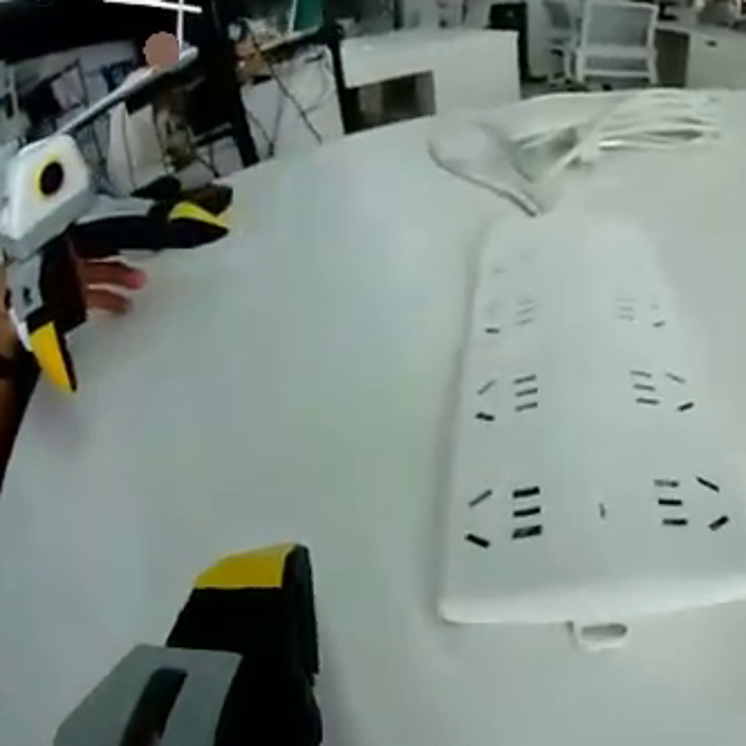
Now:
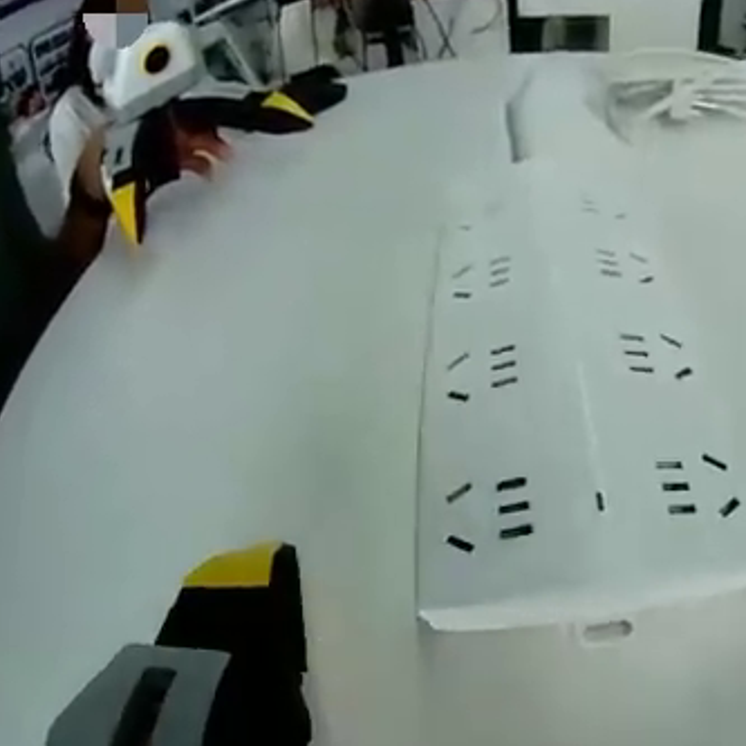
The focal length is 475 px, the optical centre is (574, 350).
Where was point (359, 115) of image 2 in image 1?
[266, 213]
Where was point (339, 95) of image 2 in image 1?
[226, 198]
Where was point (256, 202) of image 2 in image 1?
[196, 328]
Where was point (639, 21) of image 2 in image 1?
[462, 70]
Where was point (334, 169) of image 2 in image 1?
[271, 275]
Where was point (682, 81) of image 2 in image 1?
[584, 125]
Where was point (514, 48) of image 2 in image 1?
[346, 123]
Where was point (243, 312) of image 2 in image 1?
[258, 454]
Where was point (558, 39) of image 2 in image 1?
[384, 104]
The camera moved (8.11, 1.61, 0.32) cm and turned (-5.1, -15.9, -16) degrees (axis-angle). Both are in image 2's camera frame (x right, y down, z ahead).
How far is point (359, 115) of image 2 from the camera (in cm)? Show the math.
In image 1: (266, 213)
Lens distortion: too large to triangulate
Estimated depth ≈ 39.6 cm
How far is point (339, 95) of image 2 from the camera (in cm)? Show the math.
In image 1: (226, 198)
Lens distortion: too large to triangulate
Estimated depth ≈ 43.5 cm
